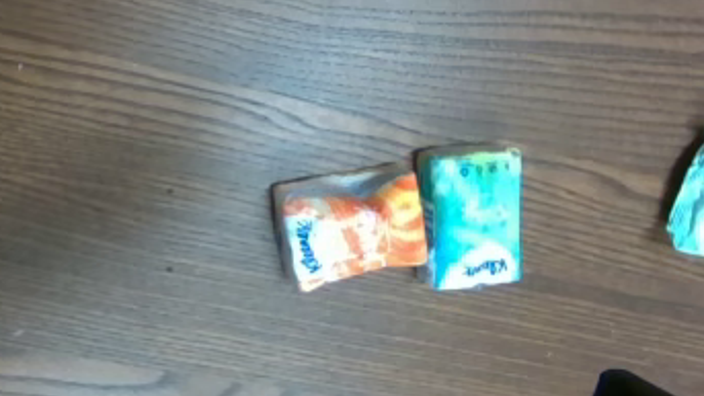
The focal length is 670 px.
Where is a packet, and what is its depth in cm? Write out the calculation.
Position in the image: (349, 218)
Edges: (281, 239), (422, 213)
Apparent size = √((422 - 281)² + (239 - 213)²) = 143 px
Physical size ≈ 7.4 cm
Distance from the camera = focal length × physical size / apparent size = 670 × 7.4 / 143 = 34.7 cm
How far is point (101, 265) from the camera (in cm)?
35.6
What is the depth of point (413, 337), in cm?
38.8
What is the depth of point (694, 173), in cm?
38.7
